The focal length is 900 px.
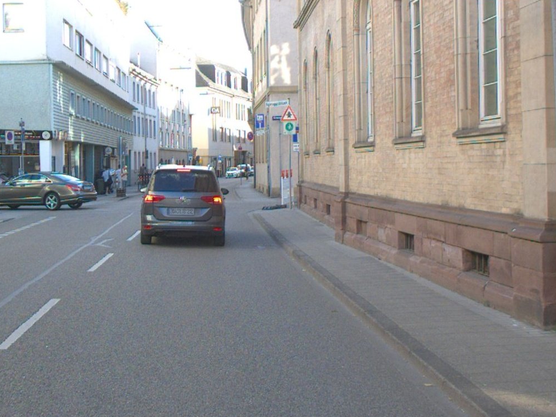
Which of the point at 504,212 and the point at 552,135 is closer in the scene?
the point at 552,135

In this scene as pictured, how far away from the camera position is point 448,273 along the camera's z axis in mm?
11209

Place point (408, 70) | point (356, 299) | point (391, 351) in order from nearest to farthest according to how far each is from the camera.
1. point (391, 351)
2. point (356, 299)
3. point (408, 70)

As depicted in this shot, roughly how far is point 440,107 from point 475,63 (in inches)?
41.6

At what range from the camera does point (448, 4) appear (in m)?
11.3

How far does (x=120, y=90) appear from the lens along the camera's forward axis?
70435mm

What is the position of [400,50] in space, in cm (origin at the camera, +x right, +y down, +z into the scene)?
(184, -227, 1363)

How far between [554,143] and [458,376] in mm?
2637

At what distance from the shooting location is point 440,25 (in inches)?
457

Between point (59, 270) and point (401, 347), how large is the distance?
6743 mm

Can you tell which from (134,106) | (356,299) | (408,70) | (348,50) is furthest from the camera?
(134,106)

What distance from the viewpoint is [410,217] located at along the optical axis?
42.8 ft

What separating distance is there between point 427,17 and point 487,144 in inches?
106

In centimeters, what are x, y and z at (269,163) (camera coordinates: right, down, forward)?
(-40, -203, 4280)

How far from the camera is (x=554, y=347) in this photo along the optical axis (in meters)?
7.49

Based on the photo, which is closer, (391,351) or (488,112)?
(391,351)

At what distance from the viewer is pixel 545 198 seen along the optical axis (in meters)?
8.50

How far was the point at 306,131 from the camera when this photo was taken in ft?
95.4

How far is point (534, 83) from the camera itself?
884cm

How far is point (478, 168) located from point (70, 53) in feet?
131

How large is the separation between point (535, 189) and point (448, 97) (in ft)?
9.69

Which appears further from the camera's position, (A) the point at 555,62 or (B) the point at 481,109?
(B) the point at 481,109

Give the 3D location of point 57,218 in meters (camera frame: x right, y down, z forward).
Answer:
(-6.96, 0.30, 27.86)
